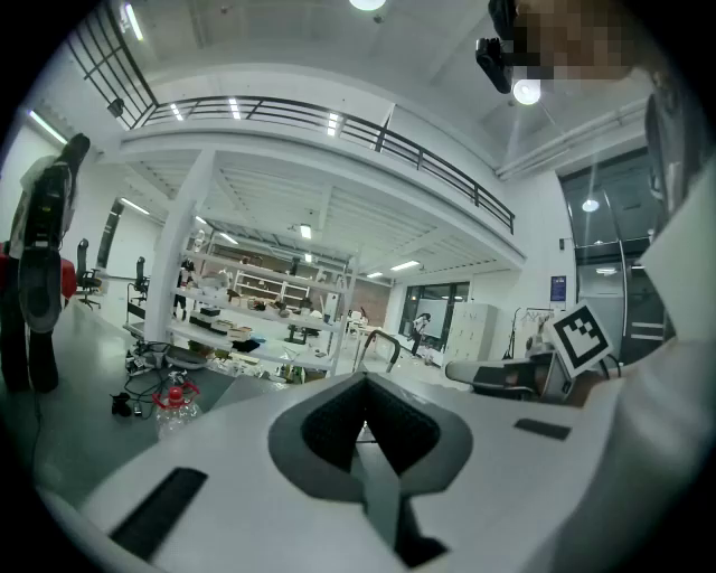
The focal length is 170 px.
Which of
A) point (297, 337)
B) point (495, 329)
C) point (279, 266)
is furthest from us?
point (279, 266)

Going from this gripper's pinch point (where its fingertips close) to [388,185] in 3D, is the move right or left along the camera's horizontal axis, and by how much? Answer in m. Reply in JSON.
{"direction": "right", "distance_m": 0.311}

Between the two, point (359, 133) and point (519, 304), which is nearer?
point (359, 133)

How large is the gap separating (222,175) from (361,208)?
2.50 m

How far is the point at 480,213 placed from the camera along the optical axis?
2.14 m

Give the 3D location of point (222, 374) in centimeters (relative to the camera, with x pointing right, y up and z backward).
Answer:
(-142.5, -87.3, -132.4)

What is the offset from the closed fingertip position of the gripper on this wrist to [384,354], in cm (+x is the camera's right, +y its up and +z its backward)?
(65.8, -188.9, -470.0)

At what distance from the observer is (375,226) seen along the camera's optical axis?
3211 millimetres

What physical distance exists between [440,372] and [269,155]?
17.234 ft

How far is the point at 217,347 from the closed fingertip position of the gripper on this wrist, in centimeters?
198.8

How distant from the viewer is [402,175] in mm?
1777

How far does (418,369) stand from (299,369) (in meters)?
3.21

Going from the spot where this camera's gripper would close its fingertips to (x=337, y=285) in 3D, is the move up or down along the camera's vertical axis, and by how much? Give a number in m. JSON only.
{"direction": "up", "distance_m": 0.085}

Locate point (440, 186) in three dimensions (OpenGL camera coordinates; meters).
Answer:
(1.036, 1.361, -1.918)

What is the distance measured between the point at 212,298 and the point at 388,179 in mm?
2384

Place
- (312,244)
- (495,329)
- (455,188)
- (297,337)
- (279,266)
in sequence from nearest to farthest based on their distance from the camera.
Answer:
1. (312,244)
2. (455,188)
3. (495,329)
4. (297,337)
5. (279,266)

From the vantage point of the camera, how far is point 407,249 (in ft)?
11.91

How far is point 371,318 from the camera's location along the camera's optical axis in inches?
231.45

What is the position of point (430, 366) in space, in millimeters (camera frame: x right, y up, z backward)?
(1940, -2210, -4372)

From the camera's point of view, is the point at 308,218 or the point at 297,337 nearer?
the point at 308,218

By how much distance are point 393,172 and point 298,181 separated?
1.43 m

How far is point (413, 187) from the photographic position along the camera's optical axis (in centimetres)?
190.6

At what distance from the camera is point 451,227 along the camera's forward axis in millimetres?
2164

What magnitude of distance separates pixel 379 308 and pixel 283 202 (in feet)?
14.53

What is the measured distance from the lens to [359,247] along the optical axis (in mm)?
1834

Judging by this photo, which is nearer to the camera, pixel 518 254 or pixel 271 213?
pixel 518 254

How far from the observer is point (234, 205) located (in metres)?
2.76
